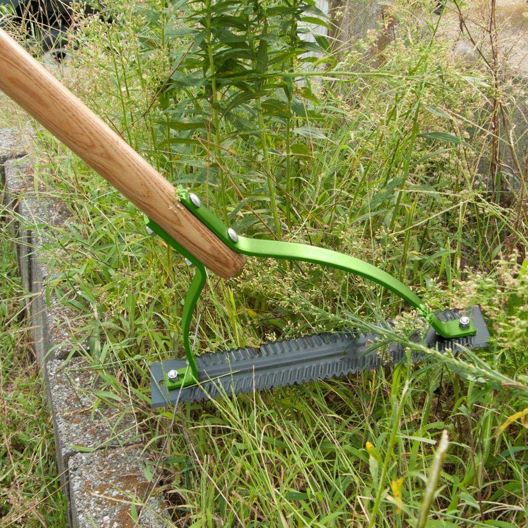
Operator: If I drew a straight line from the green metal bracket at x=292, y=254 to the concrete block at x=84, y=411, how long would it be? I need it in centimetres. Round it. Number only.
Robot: 34
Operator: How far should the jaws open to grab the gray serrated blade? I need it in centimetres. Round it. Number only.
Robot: 4
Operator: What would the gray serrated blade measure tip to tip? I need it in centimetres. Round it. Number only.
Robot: 37
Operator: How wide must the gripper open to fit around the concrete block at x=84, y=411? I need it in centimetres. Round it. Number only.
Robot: 9
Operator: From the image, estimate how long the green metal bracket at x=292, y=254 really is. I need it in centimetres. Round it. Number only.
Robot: 34
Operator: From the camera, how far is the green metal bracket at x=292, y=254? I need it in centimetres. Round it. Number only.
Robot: 93
